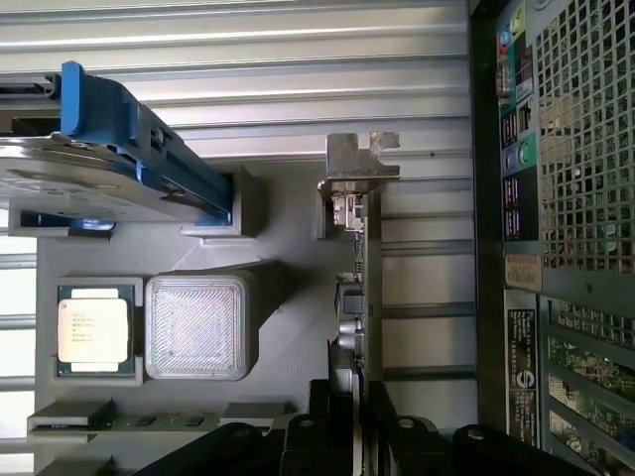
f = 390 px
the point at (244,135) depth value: 9.5 inches
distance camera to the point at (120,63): 9.7 inches
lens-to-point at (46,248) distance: 9.3 inches
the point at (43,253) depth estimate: 9.3 inches
